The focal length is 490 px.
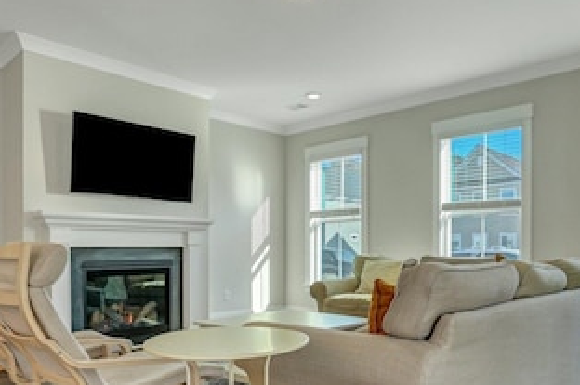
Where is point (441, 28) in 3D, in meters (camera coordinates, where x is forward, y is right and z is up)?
(3.93, 1.17, 1.23)

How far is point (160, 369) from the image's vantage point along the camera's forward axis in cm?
220

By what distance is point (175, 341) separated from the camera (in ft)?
5.18

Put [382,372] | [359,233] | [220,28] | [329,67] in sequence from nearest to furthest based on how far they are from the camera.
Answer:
[382,372], [220,28], [329,67], [359,233]

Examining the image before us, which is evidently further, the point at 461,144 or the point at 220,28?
the point at 461,144

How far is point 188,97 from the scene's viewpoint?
17.4 ft

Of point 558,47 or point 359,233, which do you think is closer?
point 558,47

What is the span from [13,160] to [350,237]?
3.73 metres

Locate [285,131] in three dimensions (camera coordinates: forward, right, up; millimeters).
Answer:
(6980, -46, 805)

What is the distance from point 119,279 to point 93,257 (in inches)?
14.1

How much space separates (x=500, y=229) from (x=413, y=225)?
3.15ft

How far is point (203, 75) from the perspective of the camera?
4.99 metres

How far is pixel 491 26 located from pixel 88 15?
299 centimetres

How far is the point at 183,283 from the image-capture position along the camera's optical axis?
4969mm

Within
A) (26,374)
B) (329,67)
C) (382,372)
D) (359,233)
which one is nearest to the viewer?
(382,372)

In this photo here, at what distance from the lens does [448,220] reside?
17.3 ft

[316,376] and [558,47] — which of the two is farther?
[558,47]

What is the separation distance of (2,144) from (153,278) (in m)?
1.75

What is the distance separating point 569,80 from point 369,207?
7.97 feet

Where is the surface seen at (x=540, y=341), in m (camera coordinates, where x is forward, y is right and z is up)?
(2.07, 1.11, -0.66)

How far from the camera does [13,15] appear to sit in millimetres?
3826

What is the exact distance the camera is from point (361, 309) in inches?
175
